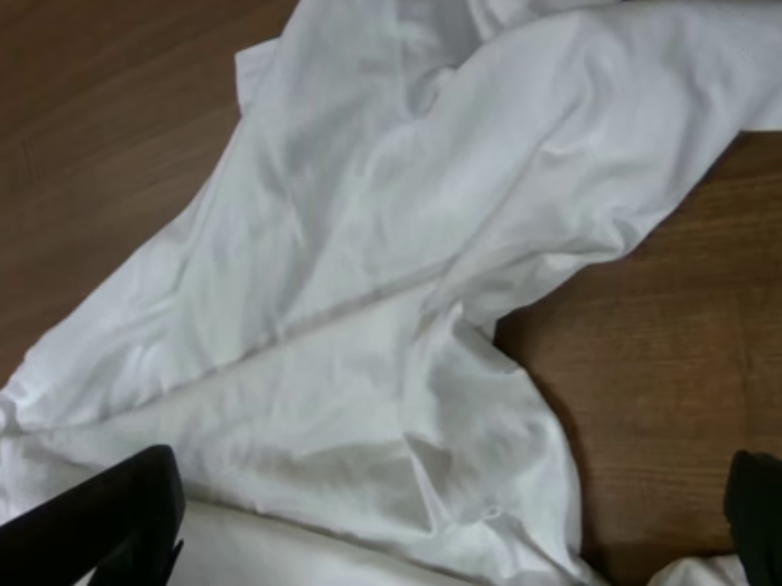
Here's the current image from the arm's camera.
How far are the gripper fingertips from the white garment @ [493, 115] (millimetres)? -> Around 186 mm
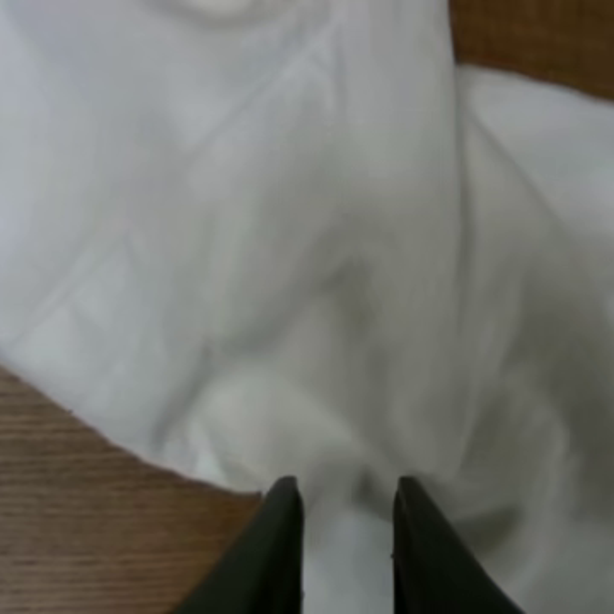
How far are the gripper fingertips from the white garment @ [202, 196] (millimetres)? -> Around 73 mm
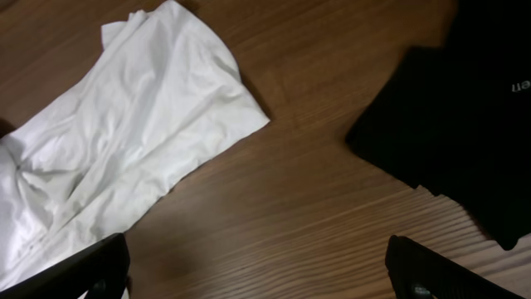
How far are the gripper fingertips from the white garment @ [159, 109] (millimetres)? -> Around 354 mm
